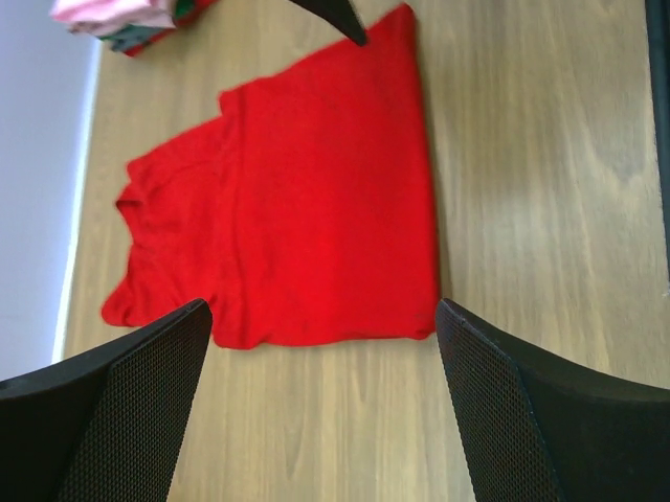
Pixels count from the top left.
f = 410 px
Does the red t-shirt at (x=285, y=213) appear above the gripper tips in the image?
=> Yes
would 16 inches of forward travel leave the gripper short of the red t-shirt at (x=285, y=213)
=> No
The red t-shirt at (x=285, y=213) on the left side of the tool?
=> Yes
